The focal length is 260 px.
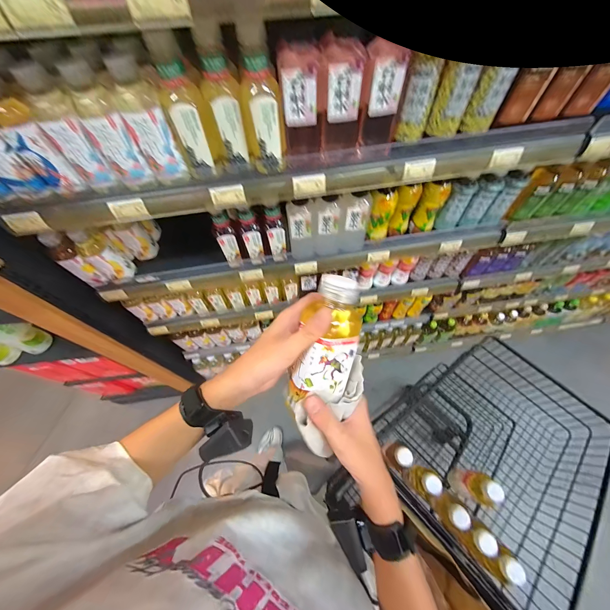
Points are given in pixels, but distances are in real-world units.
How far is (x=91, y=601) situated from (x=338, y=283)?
0.31m

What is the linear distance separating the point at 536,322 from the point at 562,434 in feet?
3.24

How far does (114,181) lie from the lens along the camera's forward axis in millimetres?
500

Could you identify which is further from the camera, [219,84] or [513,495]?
[513,495]

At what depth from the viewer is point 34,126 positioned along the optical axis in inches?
15.91

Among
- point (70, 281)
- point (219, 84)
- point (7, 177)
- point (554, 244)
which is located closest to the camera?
point (219, 84)

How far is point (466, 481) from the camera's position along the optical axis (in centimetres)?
68.4

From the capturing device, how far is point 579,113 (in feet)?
1.75

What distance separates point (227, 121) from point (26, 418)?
2346 millimetres

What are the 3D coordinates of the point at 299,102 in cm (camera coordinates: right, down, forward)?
(-1.0, -33.0, 42.7)

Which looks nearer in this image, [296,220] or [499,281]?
[296,220]

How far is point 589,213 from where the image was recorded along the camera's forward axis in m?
0.81

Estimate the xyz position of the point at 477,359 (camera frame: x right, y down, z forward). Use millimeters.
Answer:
(585, 184, 887)

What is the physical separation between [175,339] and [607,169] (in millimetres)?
1510

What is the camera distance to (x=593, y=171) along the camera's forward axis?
68.6 centimetres

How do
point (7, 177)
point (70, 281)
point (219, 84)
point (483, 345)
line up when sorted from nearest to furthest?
1. point (219, 84)
2. point (7, 177)
3. point (70, 281)
4. point (483, 345)

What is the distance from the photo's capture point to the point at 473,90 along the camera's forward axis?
0.46m

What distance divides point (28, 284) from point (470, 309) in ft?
5.48

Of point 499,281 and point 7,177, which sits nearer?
point 7,177

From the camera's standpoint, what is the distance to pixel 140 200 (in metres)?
0.52

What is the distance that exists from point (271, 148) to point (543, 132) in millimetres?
565

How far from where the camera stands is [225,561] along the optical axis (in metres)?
0.25

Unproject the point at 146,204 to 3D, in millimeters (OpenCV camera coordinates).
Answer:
(-317, -202, 524)
